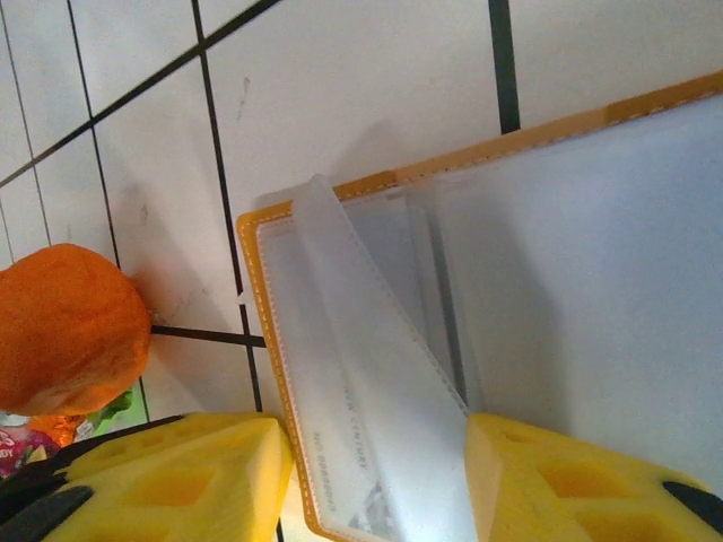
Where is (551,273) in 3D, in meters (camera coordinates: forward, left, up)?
(0.079, -0.034, 0.000)

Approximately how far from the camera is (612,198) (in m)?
0.07

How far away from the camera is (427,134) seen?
0.10m

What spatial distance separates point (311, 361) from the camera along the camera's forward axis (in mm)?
122

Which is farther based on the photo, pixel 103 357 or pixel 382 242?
pixel 103 357

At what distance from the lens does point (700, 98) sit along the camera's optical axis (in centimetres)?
6.7

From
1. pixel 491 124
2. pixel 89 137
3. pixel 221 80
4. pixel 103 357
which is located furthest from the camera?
pixel 89 137

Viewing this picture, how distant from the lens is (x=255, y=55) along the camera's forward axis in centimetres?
13.0

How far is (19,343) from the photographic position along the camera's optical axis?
0.502ft

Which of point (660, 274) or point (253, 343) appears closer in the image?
point (660, 274)

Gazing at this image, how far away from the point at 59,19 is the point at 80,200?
8.6cm

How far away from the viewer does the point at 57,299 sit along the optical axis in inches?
6.24

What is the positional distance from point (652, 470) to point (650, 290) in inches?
1.06

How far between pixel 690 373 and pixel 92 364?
183 millimetres

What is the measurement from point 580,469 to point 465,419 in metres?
0.03

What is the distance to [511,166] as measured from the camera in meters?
0.08

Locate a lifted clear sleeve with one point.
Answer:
(373, 361)

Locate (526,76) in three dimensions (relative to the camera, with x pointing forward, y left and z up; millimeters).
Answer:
(83, -31, 37)
